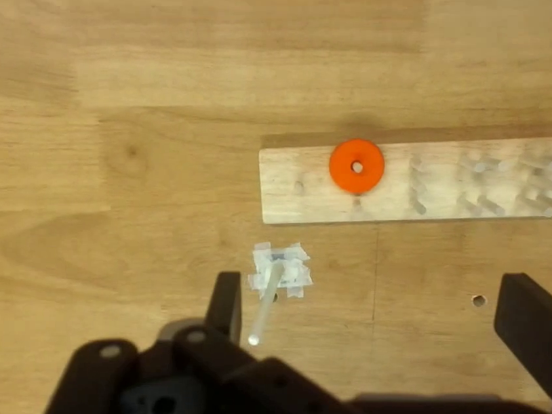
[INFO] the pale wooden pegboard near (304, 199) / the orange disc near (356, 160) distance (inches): 2
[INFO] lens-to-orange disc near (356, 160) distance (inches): 13
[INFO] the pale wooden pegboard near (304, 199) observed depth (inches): 14
